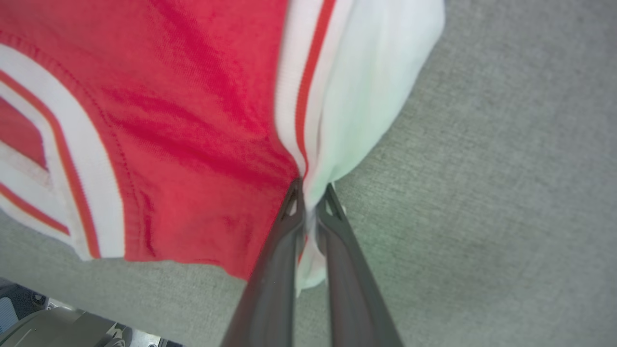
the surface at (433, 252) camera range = 104 mm.
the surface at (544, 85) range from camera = 89 mm.
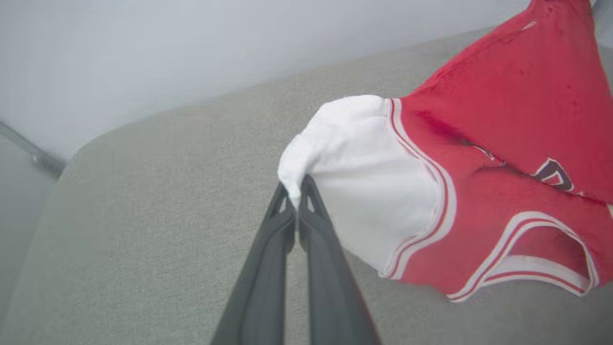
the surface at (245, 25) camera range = 536 mm.
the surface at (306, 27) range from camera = 577 mm.
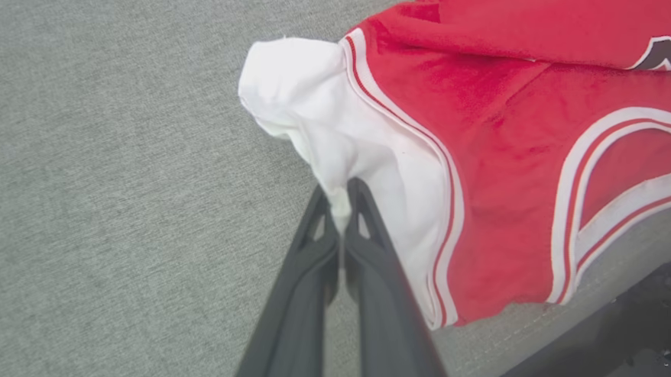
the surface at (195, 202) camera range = 192 mm.
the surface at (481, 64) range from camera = 208 mm.
